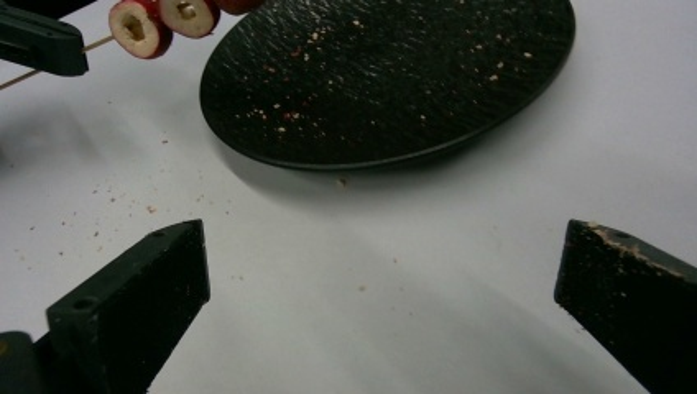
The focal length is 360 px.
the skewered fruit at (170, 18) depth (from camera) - 7.1 in
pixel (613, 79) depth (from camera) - 6.9 in
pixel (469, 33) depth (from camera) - 7.9 in
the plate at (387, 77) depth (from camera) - 7.9 in
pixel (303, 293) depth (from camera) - 5.7 in
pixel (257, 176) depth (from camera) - 7.5 in
